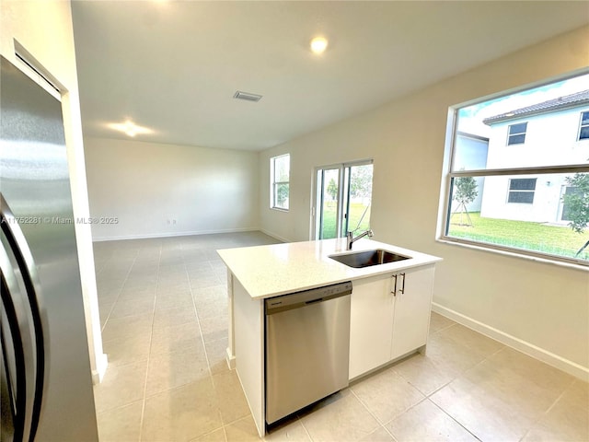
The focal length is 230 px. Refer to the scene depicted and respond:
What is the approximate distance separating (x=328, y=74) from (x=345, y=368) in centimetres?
270

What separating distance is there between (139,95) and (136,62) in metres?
0.95

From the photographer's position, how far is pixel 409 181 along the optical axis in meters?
2.98

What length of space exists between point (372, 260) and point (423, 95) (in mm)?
2088

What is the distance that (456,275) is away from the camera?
2570 millimetres

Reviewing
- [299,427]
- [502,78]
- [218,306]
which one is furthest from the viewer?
[218,306]

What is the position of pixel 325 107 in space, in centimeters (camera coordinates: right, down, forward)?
(46, -168, 345)

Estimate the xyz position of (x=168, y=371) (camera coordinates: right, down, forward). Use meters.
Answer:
(-0.99, 1.18, 1.83)

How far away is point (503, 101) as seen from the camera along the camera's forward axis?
88.8 inches

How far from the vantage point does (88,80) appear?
2.67 metres

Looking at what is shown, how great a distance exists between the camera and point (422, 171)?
111 inches

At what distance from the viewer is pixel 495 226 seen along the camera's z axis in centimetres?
235

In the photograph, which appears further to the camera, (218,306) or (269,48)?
(218,306)

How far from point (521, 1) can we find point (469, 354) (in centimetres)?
267

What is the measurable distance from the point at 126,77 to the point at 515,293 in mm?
4533

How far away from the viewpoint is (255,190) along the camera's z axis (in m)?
7.71

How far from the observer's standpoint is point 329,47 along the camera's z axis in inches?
79.4

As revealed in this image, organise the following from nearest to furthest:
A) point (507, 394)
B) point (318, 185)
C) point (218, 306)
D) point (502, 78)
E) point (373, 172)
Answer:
point (507, 394), point (502, 78), point (218, 306), point (373, 172), point (318, 185)

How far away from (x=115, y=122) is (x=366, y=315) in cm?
536

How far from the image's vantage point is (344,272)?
61.1 inches

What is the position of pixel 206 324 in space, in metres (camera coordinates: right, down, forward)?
(-0.93, 1.10, 2.47)

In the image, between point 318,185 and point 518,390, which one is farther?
point 318,185

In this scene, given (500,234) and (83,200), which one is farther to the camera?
(500,234)
